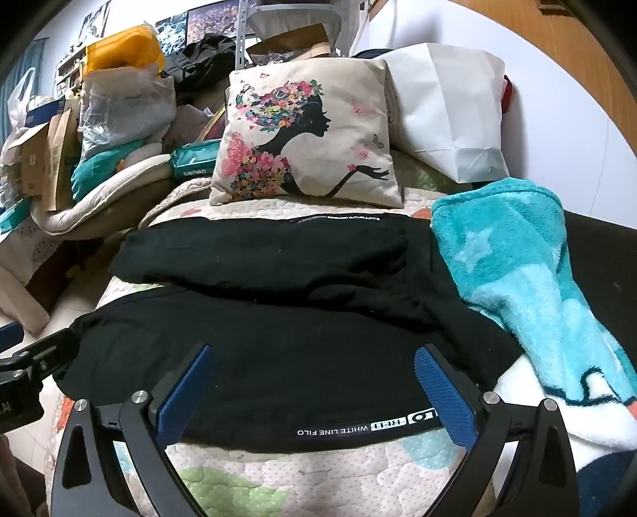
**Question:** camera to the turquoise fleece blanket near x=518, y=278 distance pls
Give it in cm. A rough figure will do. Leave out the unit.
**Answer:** 18

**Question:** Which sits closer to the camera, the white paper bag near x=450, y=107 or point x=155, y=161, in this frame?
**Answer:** white paper bag near x=450, y=107

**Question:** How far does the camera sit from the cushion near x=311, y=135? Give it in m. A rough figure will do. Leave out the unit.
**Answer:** 0.39

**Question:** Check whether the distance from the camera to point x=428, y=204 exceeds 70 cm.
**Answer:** no

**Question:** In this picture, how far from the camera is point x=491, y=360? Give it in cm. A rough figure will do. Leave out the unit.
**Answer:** 16

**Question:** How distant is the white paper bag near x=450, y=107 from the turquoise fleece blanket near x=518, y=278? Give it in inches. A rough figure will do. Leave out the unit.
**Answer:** 16

